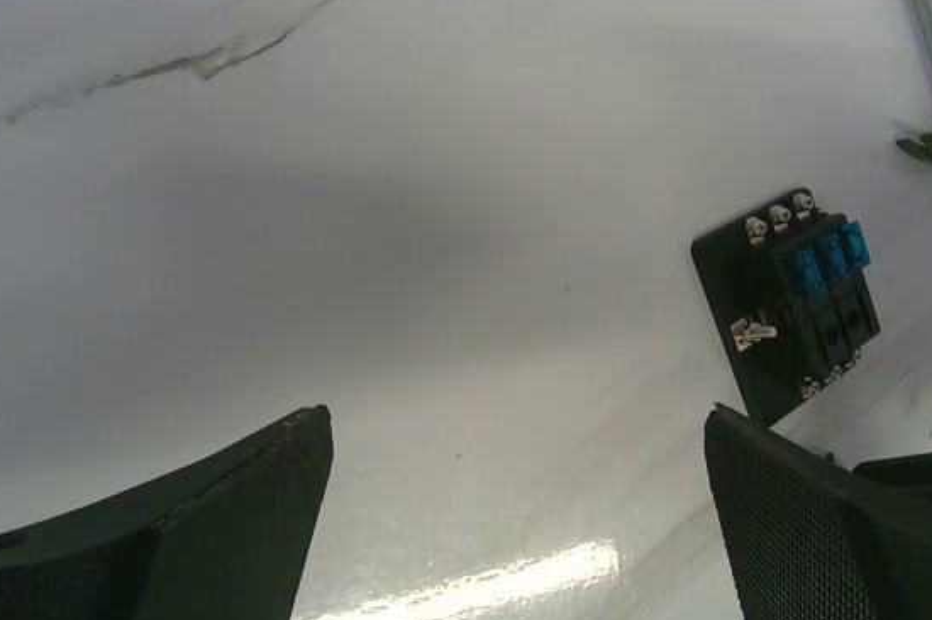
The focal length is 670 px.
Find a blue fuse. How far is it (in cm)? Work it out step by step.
Pixel: (849, 231)
Opposite edges: (847, 223), (862, 268)
Apparent span = sqrt((862 - 847)**2 + (268 - 223)**2) = 47 px
True span ~ 1.9 cm
Distance from the camera = focal length * true span / apparent span = 670 * 1.9 / 47 = 27.1 cm
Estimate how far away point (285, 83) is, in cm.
19.9
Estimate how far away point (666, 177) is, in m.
0.26
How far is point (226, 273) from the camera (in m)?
0.19
